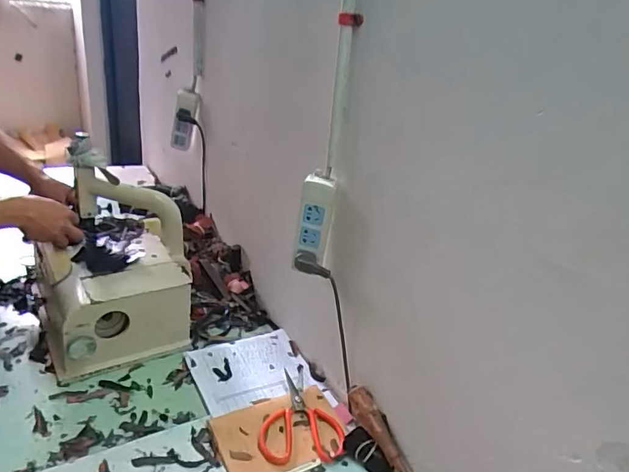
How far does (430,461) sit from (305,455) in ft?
0.608

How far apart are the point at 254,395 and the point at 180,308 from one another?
8.39 inches

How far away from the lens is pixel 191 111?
1176mm

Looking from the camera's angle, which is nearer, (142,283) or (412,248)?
(412,248)

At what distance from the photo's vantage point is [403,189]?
2.299 ft

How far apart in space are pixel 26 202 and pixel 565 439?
85.6 cm

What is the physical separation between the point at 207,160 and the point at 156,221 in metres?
0.191

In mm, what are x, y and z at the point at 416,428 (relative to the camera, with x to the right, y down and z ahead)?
(150, 280, 699)

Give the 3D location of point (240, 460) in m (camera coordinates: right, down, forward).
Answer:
(-0.109, 0.331, 0.705)

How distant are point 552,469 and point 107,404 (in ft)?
2.136

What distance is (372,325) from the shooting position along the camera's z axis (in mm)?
776

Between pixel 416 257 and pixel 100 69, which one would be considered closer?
pixel 416 257

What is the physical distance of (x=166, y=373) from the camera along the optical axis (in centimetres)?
85.8

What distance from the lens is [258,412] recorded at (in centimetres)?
78.2

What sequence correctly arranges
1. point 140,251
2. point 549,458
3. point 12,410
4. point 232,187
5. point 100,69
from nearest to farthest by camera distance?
point 549,458, point 12,410, point 140,251, point 232,187, point 100,69

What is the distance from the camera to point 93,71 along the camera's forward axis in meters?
2.542

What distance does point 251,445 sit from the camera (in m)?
0.727

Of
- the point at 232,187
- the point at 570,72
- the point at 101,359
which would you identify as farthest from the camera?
the point at 232,187

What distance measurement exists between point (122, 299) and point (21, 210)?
0.733 ft

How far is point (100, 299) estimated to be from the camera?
2.606 ft

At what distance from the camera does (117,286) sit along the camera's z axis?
0.834 metres

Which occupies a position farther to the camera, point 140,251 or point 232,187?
point 232,187

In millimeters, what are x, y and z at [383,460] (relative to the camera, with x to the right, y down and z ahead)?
(104, 338, 724)
